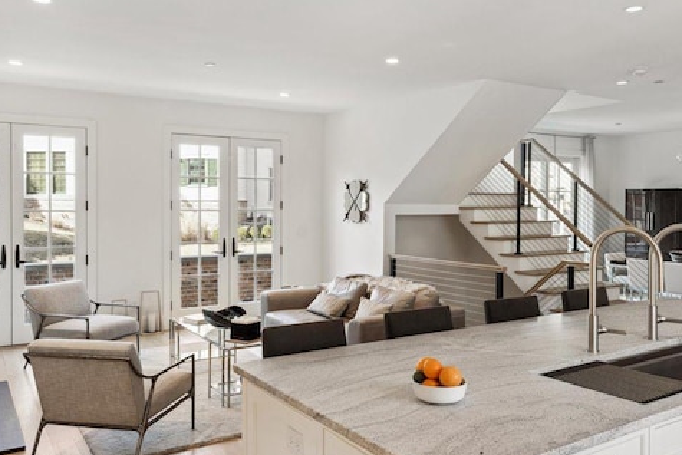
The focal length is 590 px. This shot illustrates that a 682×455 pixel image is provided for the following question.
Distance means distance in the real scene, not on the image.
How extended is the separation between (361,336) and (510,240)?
3477 millimetres

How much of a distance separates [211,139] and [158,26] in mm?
3204

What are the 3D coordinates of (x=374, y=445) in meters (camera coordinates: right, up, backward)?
(0.08, -0.55, -1.50)

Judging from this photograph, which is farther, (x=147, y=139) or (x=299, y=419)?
(x=147, y=139)

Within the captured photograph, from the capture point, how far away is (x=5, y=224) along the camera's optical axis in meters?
6.09

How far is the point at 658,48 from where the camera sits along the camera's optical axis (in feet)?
14.3

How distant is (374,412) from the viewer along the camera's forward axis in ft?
5.63

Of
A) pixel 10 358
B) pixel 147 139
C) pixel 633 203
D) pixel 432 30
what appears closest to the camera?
pixel 432 30

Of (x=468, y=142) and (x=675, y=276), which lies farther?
(x=675, y=276)

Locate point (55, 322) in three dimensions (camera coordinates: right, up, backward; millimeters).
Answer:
(-2436, -808, -5129)

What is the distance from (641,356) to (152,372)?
2542mm

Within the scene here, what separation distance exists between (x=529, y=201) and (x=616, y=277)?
6.74 feet

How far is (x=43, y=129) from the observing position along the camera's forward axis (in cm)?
626

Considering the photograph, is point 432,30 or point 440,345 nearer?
point 440,345

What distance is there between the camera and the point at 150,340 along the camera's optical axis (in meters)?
6.41

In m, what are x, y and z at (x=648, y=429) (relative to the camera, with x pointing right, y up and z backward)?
(0.89, -0.58, -1.68)

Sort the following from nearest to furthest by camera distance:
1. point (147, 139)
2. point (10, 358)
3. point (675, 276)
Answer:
point (10, 358) → point (147, 139) → point (675, 276)

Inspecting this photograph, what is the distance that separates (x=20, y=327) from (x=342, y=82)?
4160mm

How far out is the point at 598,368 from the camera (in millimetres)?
2247

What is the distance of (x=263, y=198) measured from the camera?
24.7 ft

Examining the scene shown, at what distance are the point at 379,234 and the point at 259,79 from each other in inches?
89.0

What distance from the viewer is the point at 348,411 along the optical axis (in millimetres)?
1725

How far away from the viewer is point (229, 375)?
4.71m
